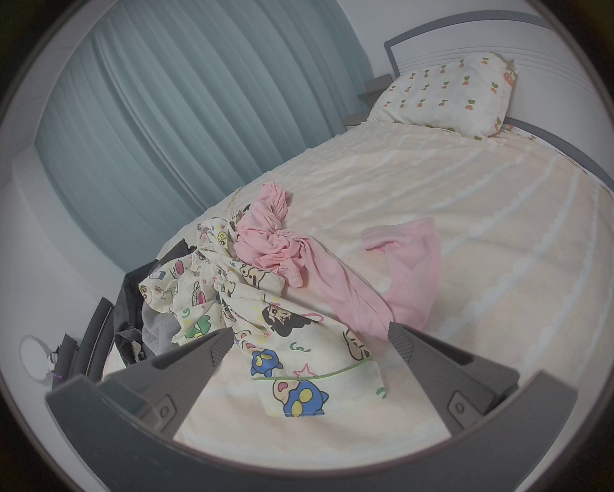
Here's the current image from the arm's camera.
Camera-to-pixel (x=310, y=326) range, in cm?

Maybe 16.1 cm.

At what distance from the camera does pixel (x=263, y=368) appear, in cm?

It's about 15.3 cm away.

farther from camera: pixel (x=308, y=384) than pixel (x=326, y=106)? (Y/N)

N.

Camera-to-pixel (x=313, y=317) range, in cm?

Estimated at 16.7 cm.

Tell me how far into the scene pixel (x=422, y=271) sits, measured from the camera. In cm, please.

It's about 15.7 cm away.

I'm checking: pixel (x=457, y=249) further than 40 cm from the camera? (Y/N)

N.

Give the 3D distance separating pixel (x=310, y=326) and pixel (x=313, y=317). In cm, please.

Somewhere around 1.0 cm.

